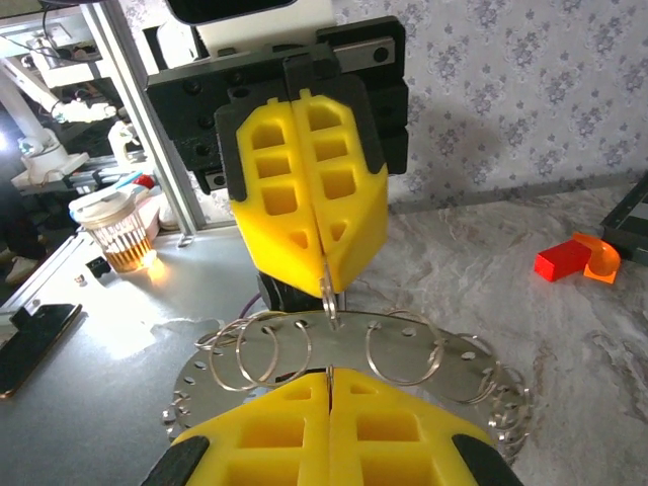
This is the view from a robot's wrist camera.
<question>Relative to the camera, is the point at 402,409 nearer than the point at 129,362?
[a] No [b] Yes</question>
<answer>b</answer>
<question>Please report the distance between the lens and the point at 561,271.
[a] 49.6 cm [b] 97.8 cm</question>
<answer>a</answer>
<question>Which is further off, the point at 475,271 or the point at 466,197?
[a] the point at 475,271 [b] the point at 466,197</question>
<answer>b</answer>
<question>How far is the point at 553,203 from where the picture was taken?
[a] 130.2 cm [b] 64.2 cm [c] 263.8 cm [d] 31.7 cm</question>
<answer>b</answer>
<question>How far away from the viewer does the point at 232,49 sit?
[a] 10.7 cm [b] 7.4 cm [c] 15.5 cm</question>
<answer>c</answer>
<question>The point at 232,49 from the point at 466,197, distance?
[a] 44.9 cm [b] 65.5 cm</question>
<answer>b</answer>
